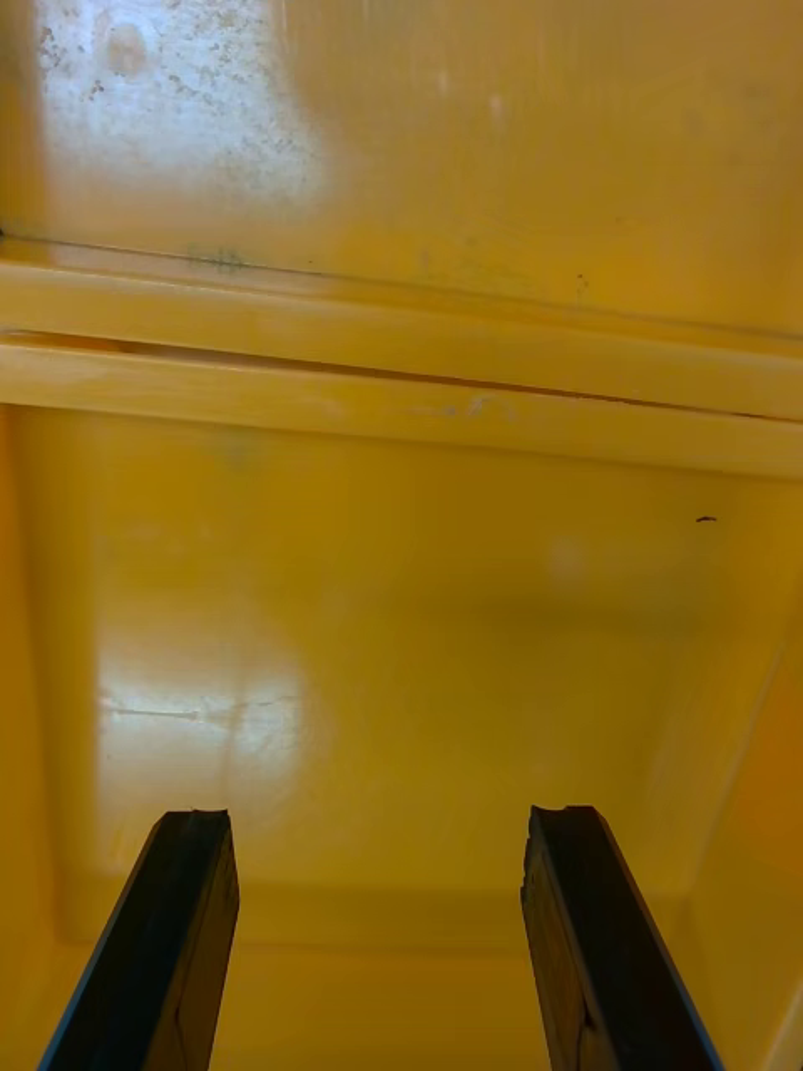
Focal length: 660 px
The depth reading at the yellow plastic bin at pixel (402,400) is 16cm.
